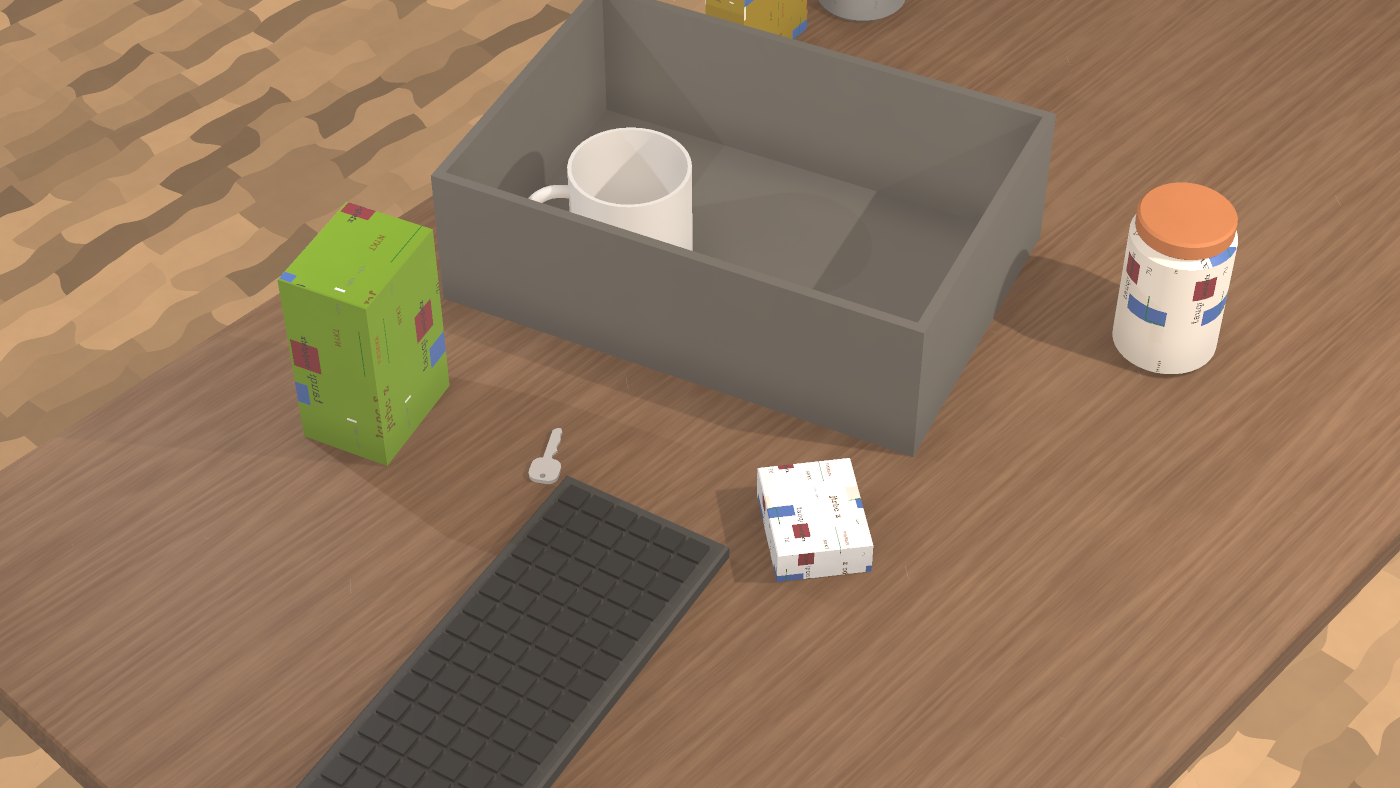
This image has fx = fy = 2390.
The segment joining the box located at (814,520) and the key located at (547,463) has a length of 0.20 metres.
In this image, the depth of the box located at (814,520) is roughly 1.60 metres.
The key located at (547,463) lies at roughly 1.67 metres from the camera.
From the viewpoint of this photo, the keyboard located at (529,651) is 1.54 metres away.
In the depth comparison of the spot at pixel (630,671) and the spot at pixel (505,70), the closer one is the spot at pixel (630,671).
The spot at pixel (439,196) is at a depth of 1.72 metres.
